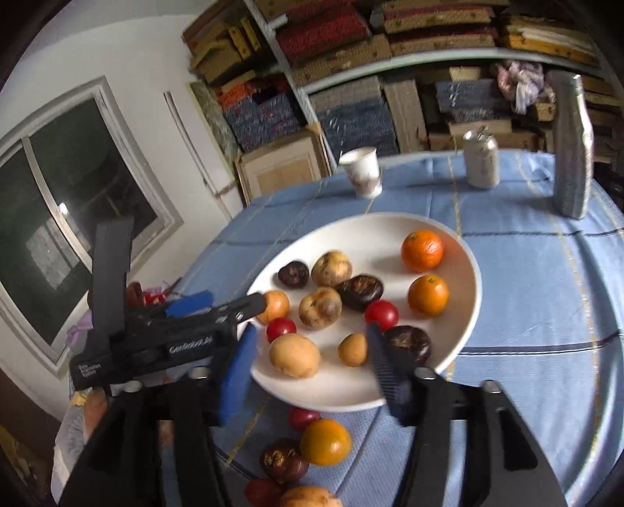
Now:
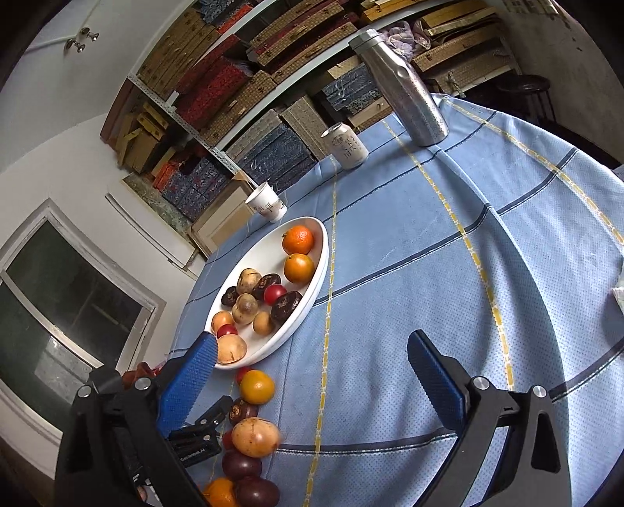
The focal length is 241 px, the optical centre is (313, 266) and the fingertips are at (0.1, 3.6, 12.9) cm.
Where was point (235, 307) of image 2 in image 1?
[308, 301]
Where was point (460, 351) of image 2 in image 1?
[560, 467]
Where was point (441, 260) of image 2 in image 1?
[573, 367]
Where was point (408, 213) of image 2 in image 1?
[551, 288]
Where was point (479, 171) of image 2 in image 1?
[611, 282]
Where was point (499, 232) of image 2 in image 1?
[619, 364]
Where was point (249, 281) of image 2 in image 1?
[338, 272]
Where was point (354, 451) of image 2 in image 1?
out of view
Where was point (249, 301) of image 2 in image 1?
[334, 302]
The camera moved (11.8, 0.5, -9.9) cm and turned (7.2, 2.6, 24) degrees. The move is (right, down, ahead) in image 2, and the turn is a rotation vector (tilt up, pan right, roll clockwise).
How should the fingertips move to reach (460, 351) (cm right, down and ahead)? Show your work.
In image 1: (560, 467)
Lens distortion: too large to triangulate
Depth ≈ 13.8 cm
Right of the camera ≈ 10.2 cm
Down from the camera ≈ 6.0 cm
Offset = (right, down, depth) - fingertips = (10.2, 6.0, 13.8) - (0.1, 3.6, 12.9) = (10.1, 2.4, 0.9) cm
Between the fingers? no
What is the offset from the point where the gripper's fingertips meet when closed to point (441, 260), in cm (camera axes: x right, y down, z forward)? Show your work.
In image 1: (573, 367)
Lens distortion: too large to triangulate
Depth ≈ 19.5 cm
Right of the camera ≈ 11.5 cm
Down from the camera ≈ -0.5 cm
Offset = (right, down, depth) - fingertips = (11.5, -0.5, 19.5) - (0.1, 3.6, 12.9) = (11.4, -4.1, 6.6) cm
Between the fingers? no
